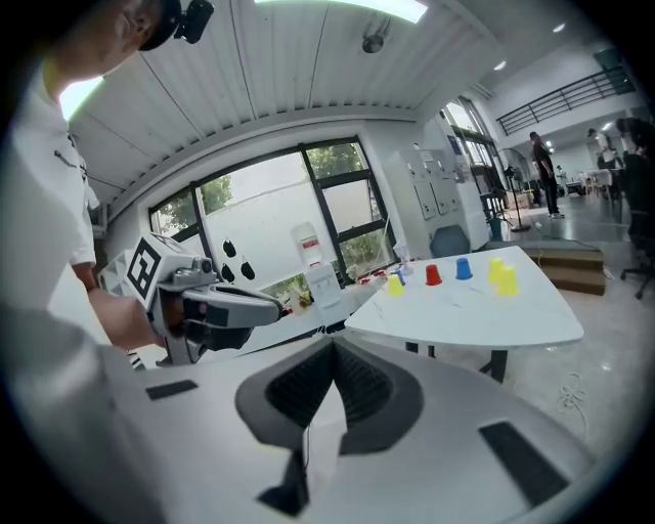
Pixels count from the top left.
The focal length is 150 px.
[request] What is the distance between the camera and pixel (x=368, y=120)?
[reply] Depth: 1.9 m.
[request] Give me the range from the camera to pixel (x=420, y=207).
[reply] I'd estimate 1.6 m.
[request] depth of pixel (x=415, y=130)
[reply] Approximately 2.1 m.
